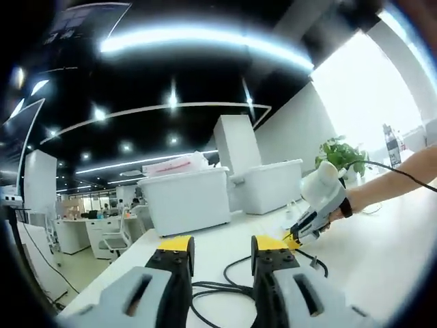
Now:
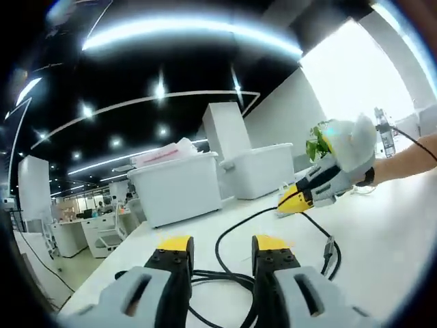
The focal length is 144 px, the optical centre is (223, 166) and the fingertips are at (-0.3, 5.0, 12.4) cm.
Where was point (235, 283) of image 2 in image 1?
[241, 295]
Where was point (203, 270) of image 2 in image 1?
[208, 281]
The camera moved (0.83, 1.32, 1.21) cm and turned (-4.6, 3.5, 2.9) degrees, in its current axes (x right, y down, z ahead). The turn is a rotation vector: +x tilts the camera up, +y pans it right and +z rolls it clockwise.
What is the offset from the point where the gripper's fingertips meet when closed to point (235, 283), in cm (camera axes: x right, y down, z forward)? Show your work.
Same point in image 1: (241, 295)
Lens distortion: too large to triangulate
Depth by eye: about 14.5 cm
Right of the camera: about 1.5 cm
Down from the camera: about 15.7 cm
Offset = (right, down, depth) - fingertips = (1.5, 15.7, 14.5) - (-0.3, 5.0, 12.4) = (1.8, 10.7, 2.1) cm
Would closing now pinch that exact spot? no
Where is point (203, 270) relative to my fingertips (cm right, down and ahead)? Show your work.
Same point in image 1: (208, 281)
Lens distortion: too large to triangulate
Depth by eye: about 18.8 cm
Right of the camera: about -3.3 cm
Down from the camera: about 16.8 cm
Offset = (right, down, depth) - fingertips = (-3.3, 16.8, 18.8) - (-0.3, 5.0, 12.4) = (-3.0, 11.8, 6.4) cm
Would closing now pinch that exact spot? no
